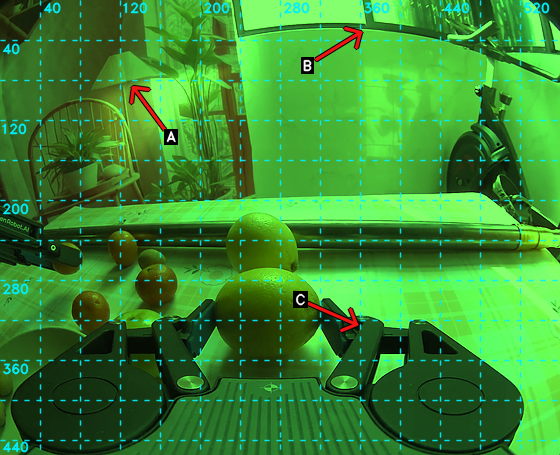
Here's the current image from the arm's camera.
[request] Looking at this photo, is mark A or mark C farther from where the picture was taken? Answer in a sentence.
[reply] Depth comparison of mark A and mark C: the farther is mark A.
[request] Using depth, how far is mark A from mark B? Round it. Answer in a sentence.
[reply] Measured point to point, mark A and mark B are 104 centimeters apart.
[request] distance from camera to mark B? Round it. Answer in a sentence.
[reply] Mark B is at a depth of 88 centimeters.
